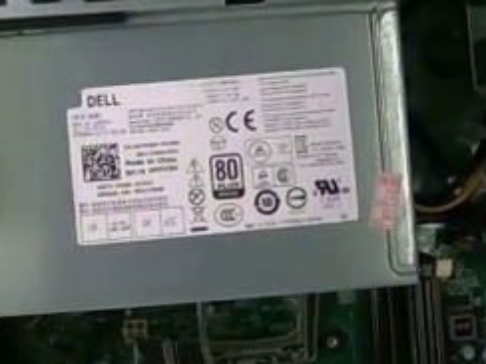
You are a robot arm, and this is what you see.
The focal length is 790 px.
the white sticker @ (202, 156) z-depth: 0.216 m
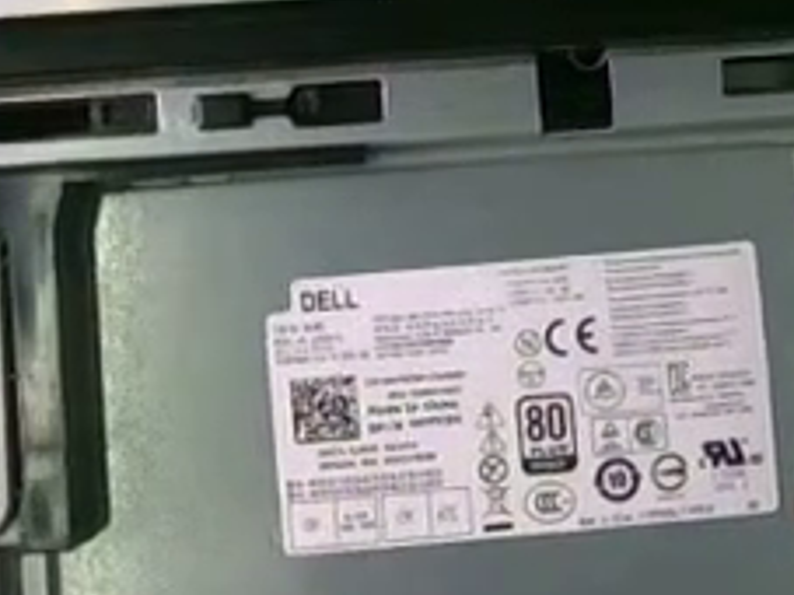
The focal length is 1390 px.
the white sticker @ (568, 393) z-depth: 0.216 m
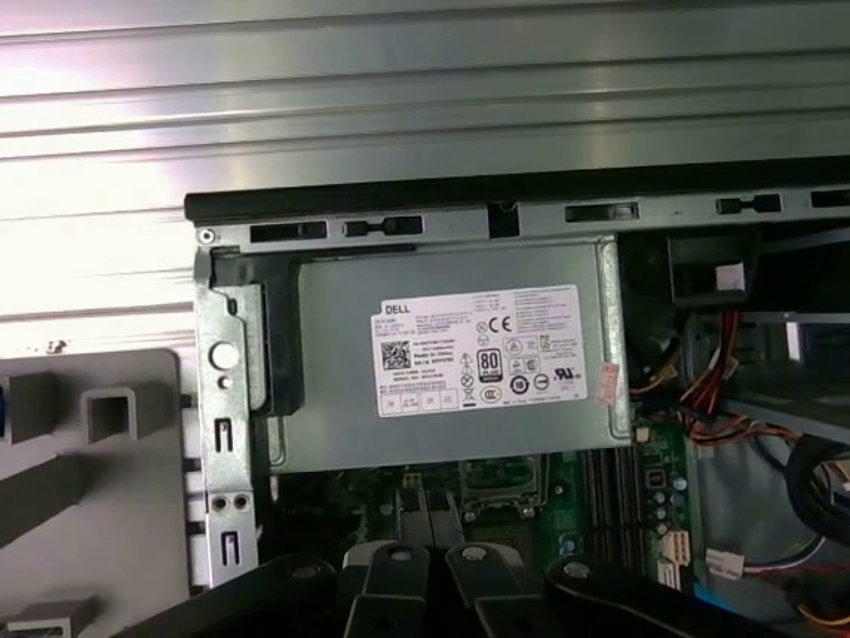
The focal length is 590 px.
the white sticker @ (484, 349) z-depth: 0.216 m
